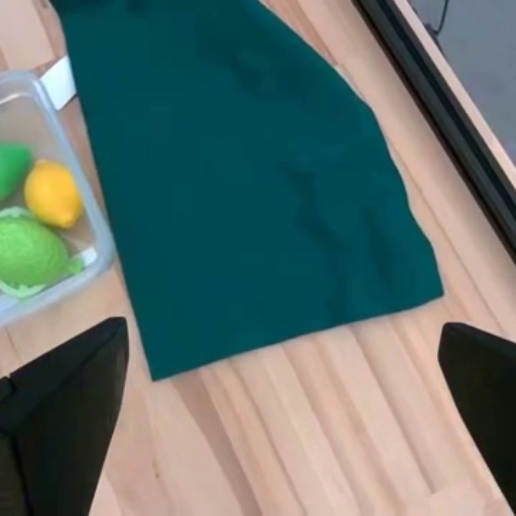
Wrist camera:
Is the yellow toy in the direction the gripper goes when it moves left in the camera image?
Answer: yes
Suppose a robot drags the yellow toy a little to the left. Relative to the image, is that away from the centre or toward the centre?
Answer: away from the centre
